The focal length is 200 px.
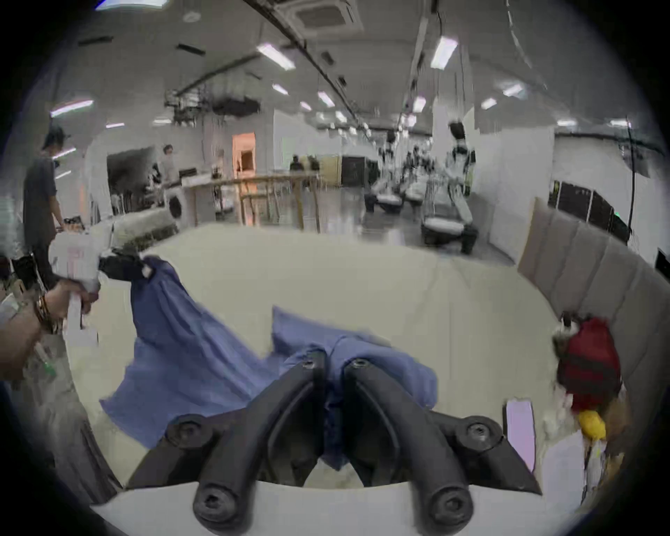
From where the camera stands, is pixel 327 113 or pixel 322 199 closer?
pixel 322 199

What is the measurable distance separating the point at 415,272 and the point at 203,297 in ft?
2.322

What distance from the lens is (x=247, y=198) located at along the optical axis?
294.3 centimetres

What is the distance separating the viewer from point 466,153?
155.8 cm

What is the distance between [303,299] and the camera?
523 mm

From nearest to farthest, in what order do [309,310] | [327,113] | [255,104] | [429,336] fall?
[429,336] → [309,310] → [255,104] → [327,113]

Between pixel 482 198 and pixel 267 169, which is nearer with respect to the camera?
pixel 482 198

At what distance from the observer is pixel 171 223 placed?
63.57 inches

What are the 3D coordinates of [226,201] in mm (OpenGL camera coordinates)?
(-2342, 1439, -3729)

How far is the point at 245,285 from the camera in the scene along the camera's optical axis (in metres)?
0.568

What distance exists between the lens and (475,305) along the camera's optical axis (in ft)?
1.644

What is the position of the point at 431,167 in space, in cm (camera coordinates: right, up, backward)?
(102.7, 106.9, -176.9)

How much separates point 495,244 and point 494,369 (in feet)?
9.524

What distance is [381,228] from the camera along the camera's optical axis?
282.9 cm

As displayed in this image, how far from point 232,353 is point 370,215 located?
11.542 feet

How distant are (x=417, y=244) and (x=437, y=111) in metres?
4.655

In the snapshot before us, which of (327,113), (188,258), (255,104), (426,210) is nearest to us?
(188,258)

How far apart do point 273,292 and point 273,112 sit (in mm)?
7479

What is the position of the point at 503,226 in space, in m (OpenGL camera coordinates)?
(2.370, 0.587, -2.090)

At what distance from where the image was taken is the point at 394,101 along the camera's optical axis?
5872 mm

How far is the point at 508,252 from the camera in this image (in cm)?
200.7

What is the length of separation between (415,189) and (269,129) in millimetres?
5335

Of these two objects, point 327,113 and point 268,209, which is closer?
point 268,209
